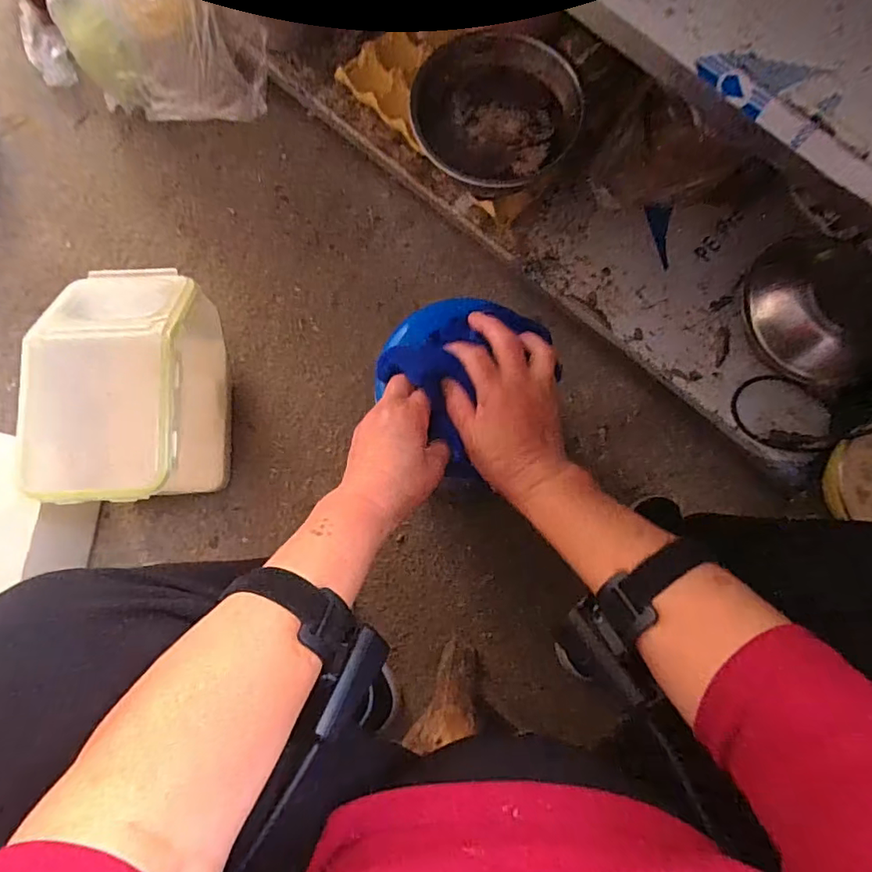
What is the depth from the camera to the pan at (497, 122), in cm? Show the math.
Opposite edges: (409, 112), (584, 112)
Real size parallel to the image plane ≈ 18.9 cm
Size in the image = 584 − 409 = 175 px
Focal length ≈ 520 px
Distance from the camera = focal length × real size ÷ size in the image = 520 × 18.9 ÷ 175 = 56.2 cm
